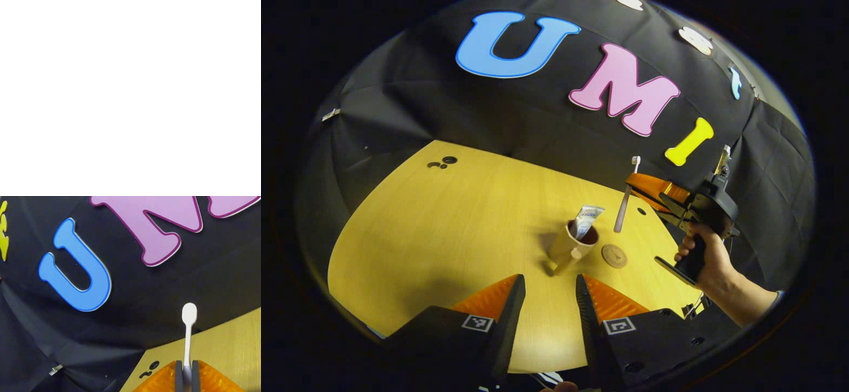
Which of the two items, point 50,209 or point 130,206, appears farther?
point 50,209

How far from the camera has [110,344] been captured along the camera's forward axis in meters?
0.768

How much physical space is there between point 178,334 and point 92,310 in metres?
0.349

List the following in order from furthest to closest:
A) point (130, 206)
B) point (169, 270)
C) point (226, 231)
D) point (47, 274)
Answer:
point (47, 274) > point (169, 270) > point (130, 206) > point (226, 231)

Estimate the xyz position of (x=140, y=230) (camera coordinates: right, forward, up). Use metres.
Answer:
(0.017, 0.407, 0.183)

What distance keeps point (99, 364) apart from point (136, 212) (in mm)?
787

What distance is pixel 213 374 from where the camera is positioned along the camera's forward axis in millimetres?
99

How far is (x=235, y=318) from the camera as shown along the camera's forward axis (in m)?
0.471

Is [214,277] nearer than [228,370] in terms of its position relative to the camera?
No

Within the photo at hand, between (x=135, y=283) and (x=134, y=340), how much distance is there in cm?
31.1

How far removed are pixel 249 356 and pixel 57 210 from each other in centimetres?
73.4

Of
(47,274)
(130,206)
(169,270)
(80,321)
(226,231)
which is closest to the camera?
(226,231)

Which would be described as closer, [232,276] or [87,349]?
[232,276]

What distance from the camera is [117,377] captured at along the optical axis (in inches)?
31.93

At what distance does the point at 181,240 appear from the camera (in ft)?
1.262

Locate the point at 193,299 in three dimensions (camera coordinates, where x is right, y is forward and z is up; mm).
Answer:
(190, 483, -18)

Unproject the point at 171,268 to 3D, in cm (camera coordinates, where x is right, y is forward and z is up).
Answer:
(11.1, 44.6, 7.8)

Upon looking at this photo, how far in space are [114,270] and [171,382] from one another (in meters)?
0.448

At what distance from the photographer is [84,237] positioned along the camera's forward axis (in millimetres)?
482

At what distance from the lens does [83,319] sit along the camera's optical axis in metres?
0.725

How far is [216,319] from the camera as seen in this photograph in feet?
1.648

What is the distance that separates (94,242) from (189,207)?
0.962 feet

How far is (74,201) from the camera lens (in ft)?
1.376
